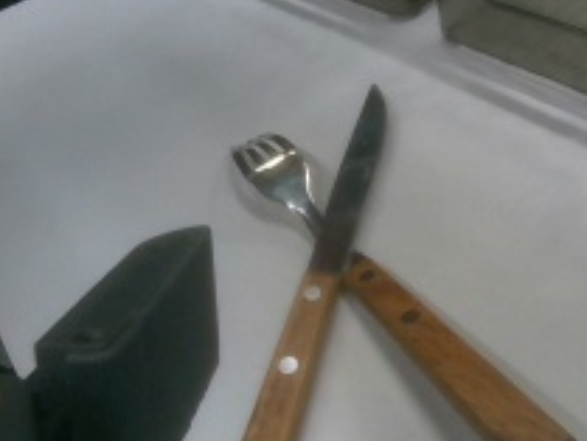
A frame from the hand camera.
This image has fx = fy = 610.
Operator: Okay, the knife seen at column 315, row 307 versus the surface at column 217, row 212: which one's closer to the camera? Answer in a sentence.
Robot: Of the surface at column 217, row 212 and the knife seen at column 315, row 307, the one nearer the lens is the knife seen at column 315, row 307.
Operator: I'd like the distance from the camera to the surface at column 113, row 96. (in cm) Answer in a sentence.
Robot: The surface at column 113, row 96 has a depth from the camera of 35.3 cm.
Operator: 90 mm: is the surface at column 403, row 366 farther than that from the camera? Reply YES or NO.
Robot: YES
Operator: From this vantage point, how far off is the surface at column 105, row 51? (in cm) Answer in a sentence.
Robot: Looking through the camera, the surface at column 105, row 51 is about 39.2 cm away.
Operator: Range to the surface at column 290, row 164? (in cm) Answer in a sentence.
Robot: Looking through the camera, the surface at column 290, row 164 is about 24.9 cm away.
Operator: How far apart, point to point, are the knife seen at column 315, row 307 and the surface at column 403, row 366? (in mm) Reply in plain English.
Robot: Straight-line distance, the knife seen at column 315, row 307 to the surface at column 403, row 366: 34 mm.
